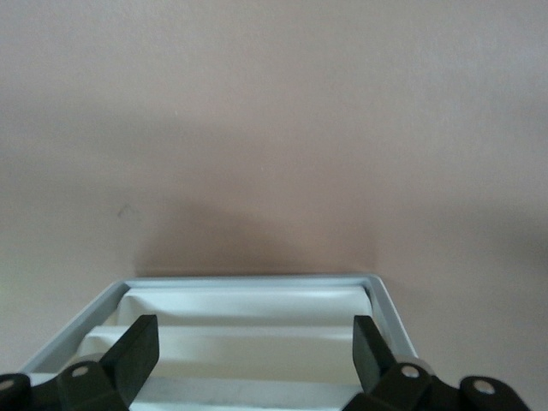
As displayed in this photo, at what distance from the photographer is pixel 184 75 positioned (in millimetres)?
302

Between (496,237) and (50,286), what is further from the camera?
(50,286)

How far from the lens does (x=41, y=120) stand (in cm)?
32.9

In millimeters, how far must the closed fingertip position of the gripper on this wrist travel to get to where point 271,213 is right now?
179

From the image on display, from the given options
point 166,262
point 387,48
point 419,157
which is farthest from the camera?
point 166,262

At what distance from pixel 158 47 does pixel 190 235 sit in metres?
0.182

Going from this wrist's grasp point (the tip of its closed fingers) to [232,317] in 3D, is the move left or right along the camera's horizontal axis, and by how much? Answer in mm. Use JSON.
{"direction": "left", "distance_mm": 36}

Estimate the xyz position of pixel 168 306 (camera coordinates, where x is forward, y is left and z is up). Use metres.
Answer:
(0.348, 0.114, -0.103)

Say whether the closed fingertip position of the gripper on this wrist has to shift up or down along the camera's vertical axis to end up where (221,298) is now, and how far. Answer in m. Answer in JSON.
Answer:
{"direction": "down", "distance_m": 0.029}

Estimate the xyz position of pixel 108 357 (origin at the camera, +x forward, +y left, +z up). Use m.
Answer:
(0.115, 0.059, -0.052)

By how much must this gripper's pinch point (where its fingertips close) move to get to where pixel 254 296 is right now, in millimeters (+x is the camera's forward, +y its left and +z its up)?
(172, 12, -26)

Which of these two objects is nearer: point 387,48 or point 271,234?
point 387,48

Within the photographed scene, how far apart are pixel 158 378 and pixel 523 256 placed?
0.341 metres

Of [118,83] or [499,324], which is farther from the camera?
[499,324]

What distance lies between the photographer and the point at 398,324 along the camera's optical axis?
27.0cm

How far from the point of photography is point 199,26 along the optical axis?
11.33 inches

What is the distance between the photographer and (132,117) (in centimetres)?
31.9

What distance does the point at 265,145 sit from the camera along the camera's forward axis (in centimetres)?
31.3

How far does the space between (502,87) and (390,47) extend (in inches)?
3.98

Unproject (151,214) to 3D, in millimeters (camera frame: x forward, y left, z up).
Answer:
(348, 131, -5)

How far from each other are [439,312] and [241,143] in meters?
0.270

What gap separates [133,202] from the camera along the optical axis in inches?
13.63

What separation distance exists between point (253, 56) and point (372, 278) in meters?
0.239

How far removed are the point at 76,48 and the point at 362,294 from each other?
1.168ft

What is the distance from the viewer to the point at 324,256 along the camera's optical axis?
0.342m

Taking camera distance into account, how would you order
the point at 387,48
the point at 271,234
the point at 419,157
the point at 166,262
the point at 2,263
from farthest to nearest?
the point at 2,263
the point at 166,262
the point at 271,234
the point at 419,157
the point at 387,48

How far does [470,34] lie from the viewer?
0.269 m
